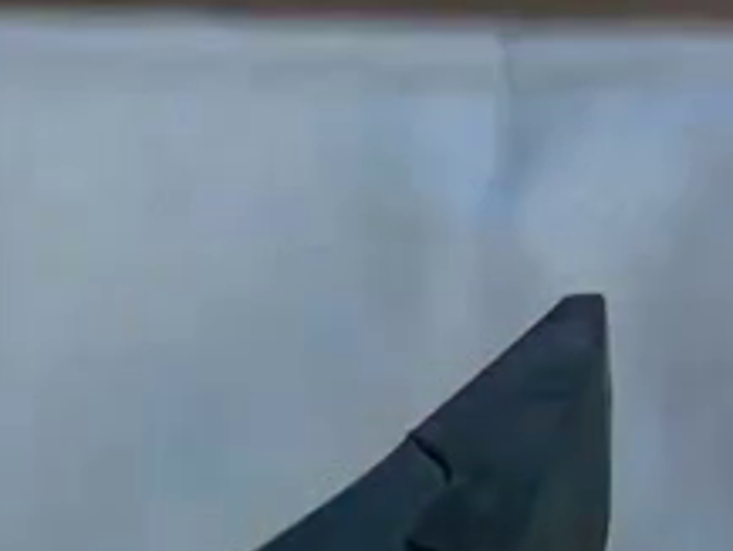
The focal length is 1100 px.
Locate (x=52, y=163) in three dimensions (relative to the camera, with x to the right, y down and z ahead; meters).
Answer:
(-0.054, -0.021, 0.216)

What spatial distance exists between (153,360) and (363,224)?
44 millimetres

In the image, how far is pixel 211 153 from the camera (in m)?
0.197

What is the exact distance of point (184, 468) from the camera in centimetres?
19.4

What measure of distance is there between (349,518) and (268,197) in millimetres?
125

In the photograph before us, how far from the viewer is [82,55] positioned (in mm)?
217

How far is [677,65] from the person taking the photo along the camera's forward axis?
0.157 meters

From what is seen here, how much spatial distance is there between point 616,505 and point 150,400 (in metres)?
0.082

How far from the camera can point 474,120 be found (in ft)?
0.565

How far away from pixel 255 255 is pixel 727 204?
7.9 cm

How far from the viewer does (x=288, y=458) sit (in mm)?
183

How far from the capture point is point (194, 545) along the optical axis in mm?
190

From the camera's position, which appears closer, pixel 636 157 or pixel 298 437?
pixel 636 157

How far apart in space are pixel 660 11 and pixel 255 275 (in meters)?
0.078

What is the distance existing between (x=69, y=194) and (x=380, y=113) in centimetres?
6.3

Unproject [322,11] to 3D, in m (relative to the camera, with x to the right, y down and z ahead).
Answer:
(-0.007, -0.045, 0.191)

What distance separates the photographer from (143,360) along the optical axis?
0.200m

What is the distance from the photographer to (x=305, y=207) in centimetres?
18.6

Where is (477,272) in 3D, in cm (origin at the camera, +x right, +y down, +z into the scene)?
(1.7, -0.1, 16.9)
